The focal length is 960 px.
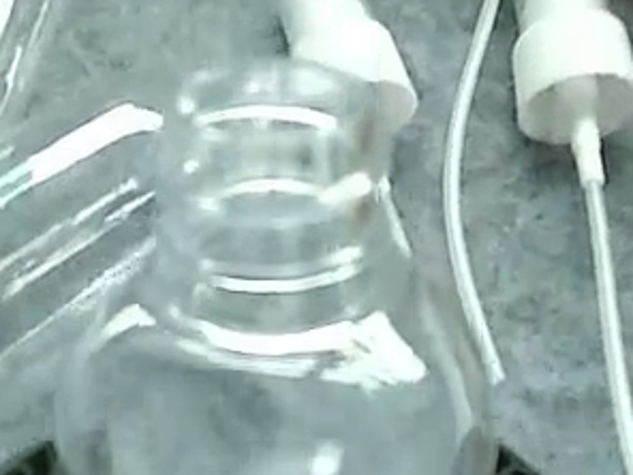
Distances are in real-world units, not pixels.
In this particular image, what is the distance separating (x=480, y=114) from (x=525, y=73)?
0.046 ft

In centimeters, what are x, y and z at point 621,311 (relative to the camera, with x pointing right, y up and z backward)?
(5.7, -1.4, -19.1)

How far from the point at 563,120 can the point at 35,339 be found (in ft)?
0.366

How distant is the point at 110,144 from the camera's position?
0.664 ft

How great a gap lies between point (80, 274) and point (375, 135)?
0.065m

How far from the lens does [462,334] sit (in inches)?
7.30

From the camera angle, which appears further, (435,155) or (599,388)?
(435,155)

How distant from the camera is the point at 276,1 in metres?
0.221

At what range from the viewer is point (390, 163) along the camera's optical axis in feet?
0.666

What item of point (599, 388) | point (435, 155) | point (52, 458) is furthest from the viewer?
point (435, 155)

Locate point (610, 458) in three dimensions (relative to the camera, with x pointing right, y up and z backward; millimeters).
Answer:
(52, -39, -178)

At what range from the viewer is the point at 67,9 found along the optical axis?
0.716 feet

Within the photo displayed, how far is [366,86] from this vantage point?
187mm

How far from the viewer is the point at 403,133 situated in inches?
8.15

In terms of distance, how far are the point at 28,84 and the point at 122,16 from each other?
0.090 ft

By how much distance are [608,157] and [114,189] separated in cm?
10.2

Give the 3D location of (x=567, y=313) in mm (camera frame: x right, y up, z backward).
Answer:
(47, -15, -190)

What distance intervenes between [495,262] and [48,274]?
0.088 meters

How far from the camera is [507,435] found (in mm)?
178

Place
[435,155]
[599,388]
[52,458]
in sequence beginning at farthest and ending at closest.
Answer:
[435,155] → [599,388] → [52,458]

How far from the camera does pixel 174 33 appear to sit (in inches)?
8.52

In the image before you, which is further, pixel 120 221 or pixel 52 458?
pixel 120 221
